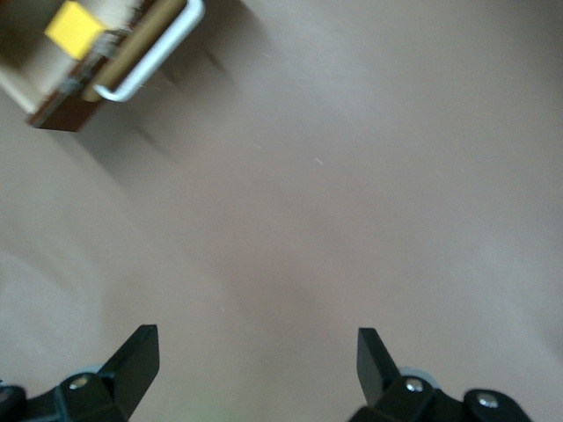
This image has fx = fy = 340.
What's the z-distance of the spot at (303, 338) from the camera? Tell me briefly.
0.599 m or so.
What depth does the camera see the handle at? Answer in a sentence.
Its depth is about 0.436 m.
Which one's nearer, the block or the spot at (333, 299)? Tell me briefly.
The block.
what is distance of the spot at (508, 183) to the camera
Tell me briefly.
Looks like 0.532 m.
